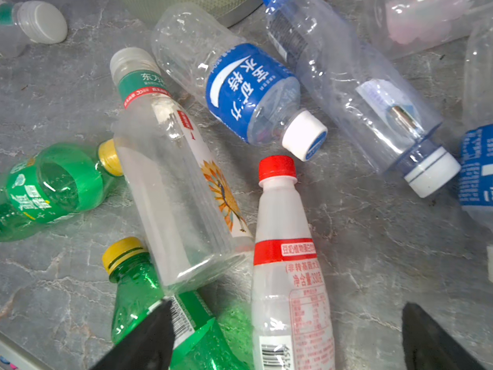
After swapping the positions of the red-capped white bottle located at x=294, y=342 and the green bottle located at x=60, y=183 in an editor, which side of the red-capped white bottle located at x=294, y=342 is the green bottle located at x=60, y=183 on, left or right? right
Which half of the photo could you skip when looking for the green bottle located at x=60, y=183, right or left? right
